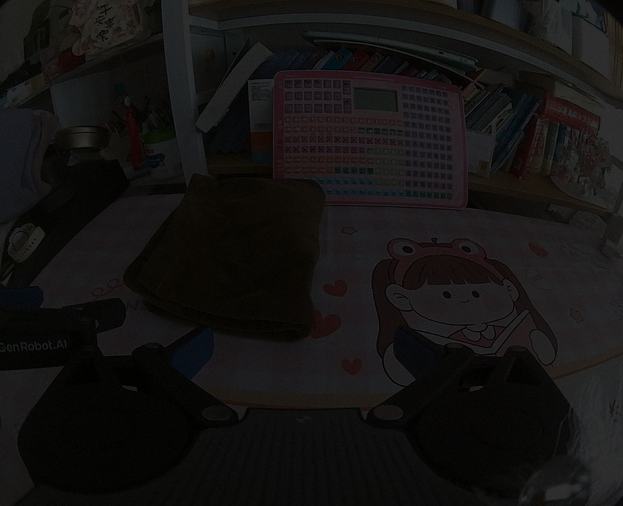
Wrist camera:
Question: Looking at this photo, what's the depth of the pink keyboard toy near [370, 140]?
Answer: roughly 15.5 inches

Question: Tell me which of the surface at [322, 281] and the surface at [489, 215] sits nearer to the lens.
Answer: the surface at [322, 281]

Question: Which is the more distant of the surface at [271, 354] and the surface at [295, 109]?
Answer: the surface at [295, 109]

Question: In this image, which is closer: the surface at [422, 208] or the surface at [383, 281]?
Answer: the surface at [383, 281]

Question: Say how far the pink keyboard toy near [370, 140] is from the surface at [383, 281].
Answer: roughly 8.8 inches

